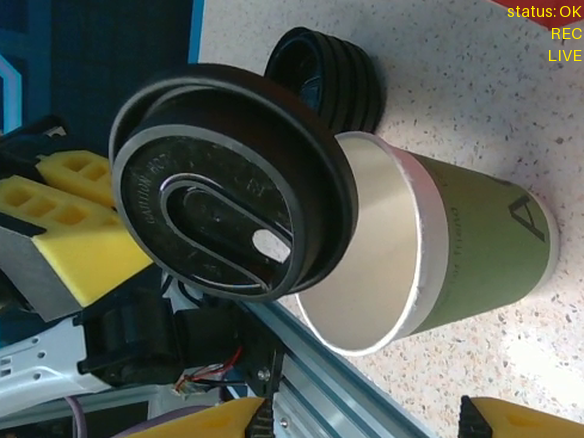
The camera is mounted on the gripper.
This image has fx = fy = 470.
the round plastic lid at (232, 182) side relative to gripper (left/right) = left
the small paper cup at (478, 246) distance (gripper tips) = 10 cm
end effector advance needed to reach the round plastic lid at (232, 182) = 7 cm
